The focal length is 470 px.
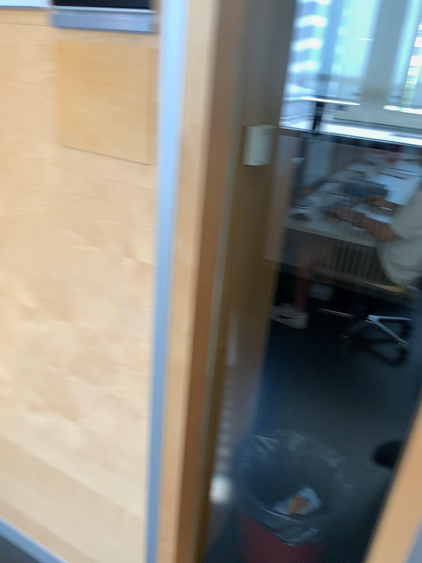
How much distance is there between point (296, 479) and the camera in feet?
5.31

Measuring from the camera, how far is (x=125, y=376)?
1.02 metres

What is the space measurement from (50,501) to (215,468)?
1.72 feet

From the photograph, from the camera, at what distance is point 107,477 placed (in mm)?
1194

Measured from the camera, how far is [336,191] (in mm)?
3225

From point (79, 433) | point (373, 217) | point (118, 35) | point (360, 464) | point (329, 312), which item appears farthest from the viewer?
point (329, 312)

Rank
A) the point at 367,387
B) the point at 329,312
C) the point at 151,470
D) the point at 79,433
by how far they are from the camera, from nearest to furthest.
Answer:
the point at 151,470 < the point at 79,433 < the point at 367,387 < the point at 329,312

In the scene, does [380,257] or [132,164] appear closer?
[132,164]

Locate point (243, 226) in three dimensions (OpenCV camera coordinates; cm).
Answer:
(9, -13, 123)

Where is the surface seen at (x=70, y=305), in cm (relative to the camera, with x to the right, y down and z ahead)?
(-31, 7, 102)

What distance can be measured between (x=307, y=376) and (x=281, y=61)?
1858 mm

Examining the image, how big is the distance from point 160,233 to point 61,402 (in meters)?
0.58

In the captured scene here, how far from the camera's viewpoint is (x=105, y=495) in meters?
1.24

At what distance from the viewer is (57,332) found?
109 centimetres

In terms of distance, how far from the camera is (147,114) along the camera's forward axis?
0.78 meters

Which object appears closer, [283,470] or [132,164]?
[132,164]

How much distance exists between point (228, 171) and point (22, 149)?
17.2 inches

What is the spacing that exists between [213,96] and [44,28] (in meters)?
0.34

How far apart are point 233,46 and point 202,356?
61 centimetres

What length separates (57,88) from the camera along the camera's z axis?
85cm

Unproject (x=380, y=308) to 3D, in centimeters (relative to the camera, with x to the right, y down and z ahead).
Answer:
(113, 22, 312)

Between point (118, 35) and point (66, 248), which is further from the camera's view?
point (66, 248)

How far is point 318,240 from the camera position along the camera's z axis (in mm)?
2744
